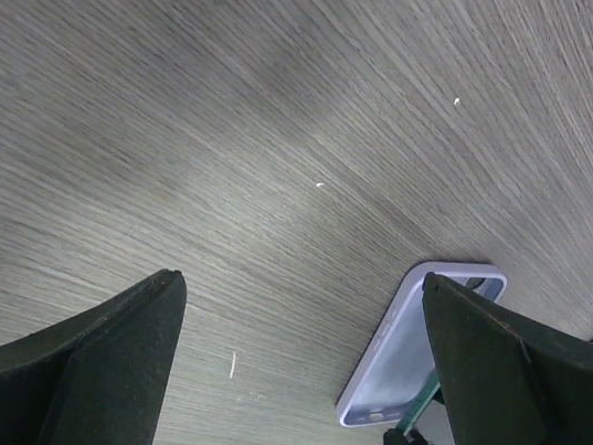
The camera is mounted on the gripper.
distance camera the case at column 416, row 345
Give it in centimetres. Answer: 30.4 centimetres
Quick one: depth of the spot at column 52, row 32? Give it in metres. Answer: 0.134 metres
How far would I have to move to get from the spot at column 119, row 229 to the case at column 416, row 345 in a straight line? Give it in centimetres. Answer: 21.8 centimetres
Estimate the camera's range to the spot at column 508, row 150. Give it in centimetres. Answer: 22.1 centimetres
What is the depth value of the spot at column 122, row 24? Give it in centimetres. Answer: 13.8 centimetres
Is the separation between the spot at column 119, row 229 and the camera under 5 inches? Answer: no
